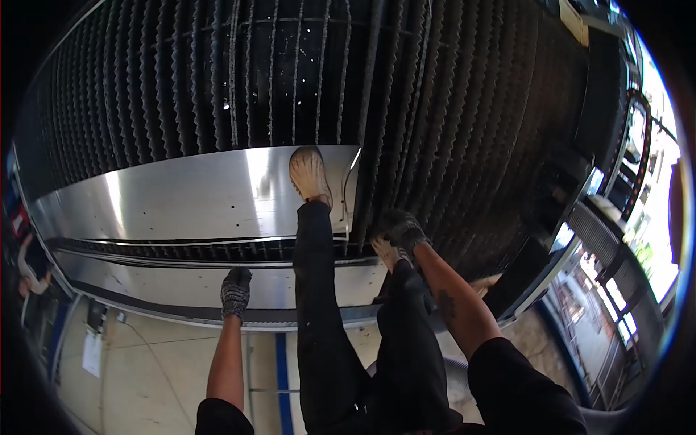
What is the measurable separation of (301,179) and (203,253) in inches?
27.97

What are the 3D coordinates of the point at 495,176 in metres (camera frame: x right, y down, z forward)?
(0.831, -0.210, 1.023)

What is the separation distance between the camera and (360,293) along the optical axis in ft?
4.34

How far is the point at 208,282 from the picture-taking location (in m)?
1.03

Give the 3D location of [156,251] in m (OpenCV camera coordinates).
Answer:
(-1.069, 0.210, 0.915)

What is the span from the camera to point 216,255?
1005 mm

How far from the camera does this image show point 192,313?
52.24 inches

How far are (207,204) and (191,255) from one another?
15.88 inches

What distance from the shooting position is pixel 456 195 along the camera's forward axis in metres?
1.03

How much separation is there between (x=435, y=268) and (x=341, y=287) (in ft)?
3.23

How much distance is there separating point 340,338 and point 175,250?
1.05m

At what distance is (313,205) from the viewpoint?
2.466 feet

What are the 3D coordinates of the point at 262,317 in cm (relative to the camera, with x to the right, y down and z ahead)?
(-64.8, 80.3, 151.9)

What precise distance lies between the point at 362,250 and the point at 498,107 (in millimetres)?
990

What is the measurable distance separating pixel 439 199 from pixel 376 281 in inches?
23.04

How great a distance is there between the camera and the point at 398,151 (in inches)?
33.39

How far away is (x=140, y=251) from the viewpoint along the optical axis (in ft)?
2.92

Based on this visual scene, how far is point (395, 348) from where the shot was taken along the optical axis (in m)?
0.42
